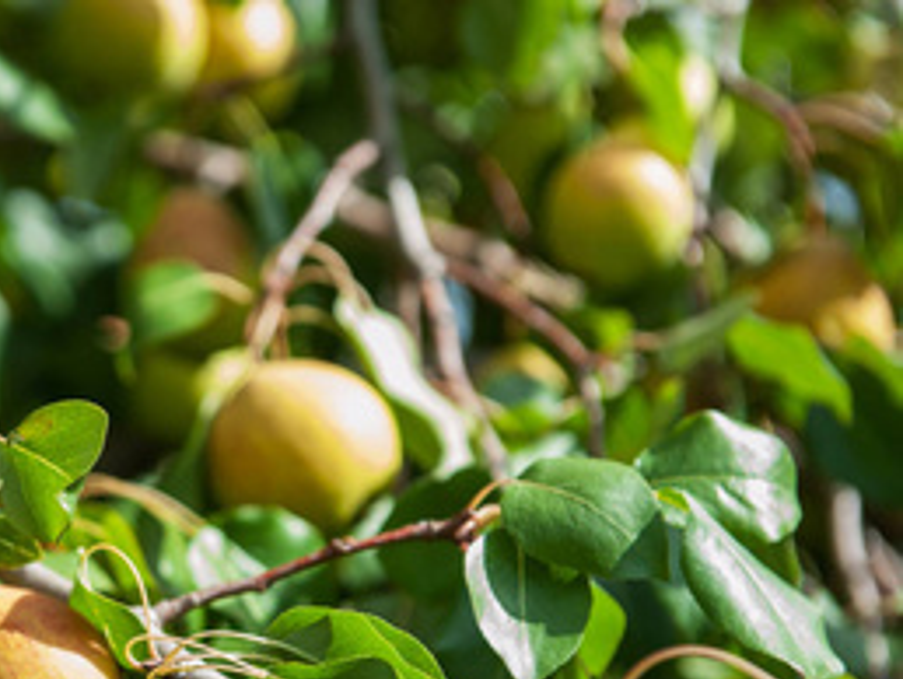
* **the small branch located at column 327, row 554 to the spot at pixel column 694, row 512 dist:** 101 mm
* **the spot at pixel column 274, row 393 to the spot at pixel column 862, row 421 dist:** 226 mm
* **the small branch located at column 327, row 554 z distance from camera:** 712 mm
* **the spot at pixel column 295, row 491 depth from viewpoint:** 852 mm
